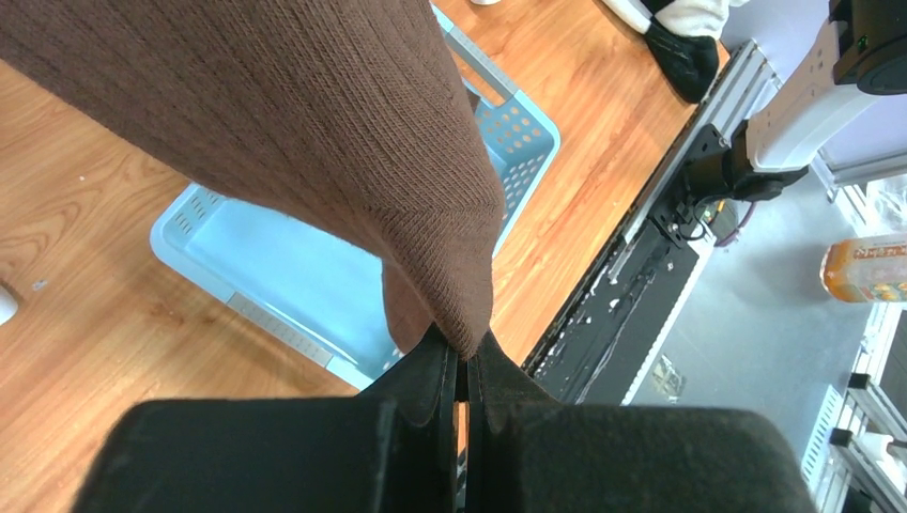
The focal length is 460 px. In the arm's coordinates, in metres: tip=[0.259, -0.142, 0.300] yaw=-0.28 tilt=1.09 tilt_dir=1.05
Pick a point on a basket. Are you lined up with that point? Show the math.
Basket: at (288, 275)
Going straight down, the gripper lands at: (328, 329)
Gap right in the picture ~ -0.036 m
Gap up in the picture ~ 0.046 m
Picture right, in the arm's axes = (cos(yaw), sin(yaw)) = (cos(-0.28), sin(-0.28)) = (0.961, -0.276)
Picture up, in the arm's axes = (-sin(yaw), cos(yaw)) = (0.276, 0.961)
Move = gap right * picture right + gap up * picture up = -0.036 * (0.961, -0.276) + 0.046 * (0.276, 0.961) = (-0.022, 0.054) m
Target = tip + move = (0.259, -0.142) + (-0.022, 0.054) = (0.237, -0.088) m
Length of the move = sqrt((-0.022)**2 + 0.054**2) = 0.058 m
Lined up (within 0.02 m)? 0.058 >= 0.02, so no
